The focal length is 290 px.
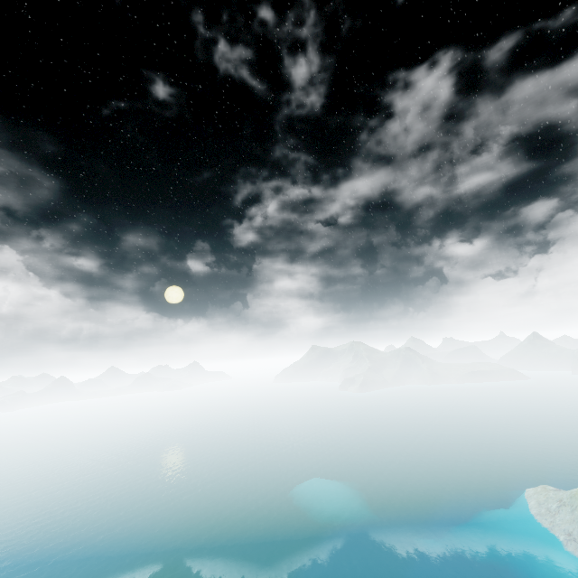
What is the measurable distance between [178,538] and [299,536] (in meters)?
34.6

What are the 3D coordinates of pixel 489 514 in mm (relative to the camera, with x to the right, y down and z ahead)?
(45978, 51557, 66125)

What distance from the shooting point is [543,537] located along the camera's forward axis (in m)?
55.0

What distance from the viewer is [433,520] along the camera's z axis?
72.6 meters

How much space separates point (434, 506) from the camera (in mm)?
78938

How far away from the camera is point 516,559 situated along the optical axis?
177 feet

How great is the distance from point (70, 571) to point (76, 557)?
11.8 feet

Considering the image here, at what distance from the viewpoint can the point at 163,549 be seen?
2926 inches

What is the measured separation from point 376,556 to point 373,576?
153 inches

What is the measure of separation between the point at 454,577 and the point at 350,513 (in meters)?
25.0

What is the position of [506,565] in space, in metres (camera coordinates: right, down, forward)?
(40.33, 51.39, 53.66)

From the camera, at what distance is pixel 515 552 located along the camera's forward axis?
5516cm

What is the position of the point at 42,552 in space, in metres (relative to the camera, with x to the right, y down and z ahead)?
(-66.05, 70.65, 77.56)

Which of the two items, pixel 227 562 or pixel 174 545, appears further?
pixel 174 545

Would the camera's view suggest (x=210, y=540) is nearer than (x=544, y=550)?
No

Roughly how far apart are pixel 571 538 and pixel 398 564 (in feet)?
104

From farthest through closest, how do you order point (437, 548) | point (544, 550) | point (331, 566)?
1. point (331, 566)
2. point (437, 548)
3. point (544, 550)

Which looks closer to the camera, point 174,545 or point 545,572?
point 545,572

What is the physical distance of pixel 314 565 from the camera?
2542 inches

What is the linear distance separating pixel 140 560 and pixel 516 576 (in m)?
78.7

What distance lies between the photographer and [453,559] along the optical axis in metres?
57.3

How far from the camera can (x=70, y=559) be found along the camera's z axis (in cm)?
7094

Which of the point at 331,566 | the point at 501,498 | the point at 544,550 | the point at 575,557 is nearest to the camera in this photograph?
the point at 575,557
